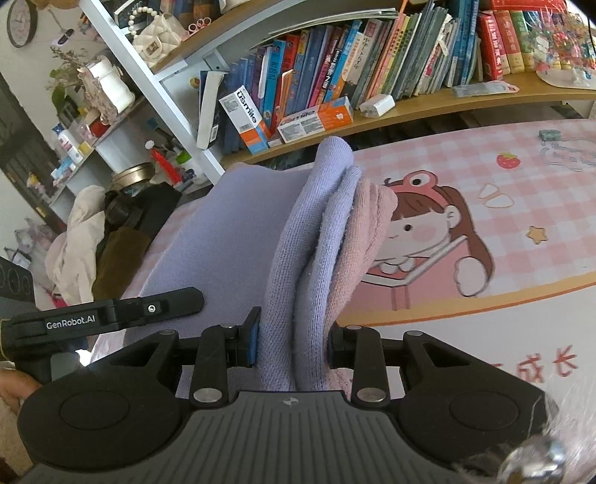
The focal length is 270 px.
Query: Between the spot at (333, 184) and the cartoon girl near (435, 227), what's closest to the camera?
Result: the spot at (333, 184)
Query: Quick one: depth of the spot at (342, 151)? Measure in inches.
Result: ~5.9 in
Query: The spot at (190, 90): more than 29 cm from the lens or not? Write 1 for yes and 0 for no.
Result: 1
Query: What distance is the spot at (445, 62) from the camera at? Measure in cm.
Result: ~36.1 cm
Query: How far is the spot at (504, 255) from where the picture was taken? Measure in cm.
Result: ~21.3 cm
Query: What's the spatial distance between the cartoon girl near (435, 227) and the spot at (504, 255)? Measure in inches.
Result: ~3.5 in
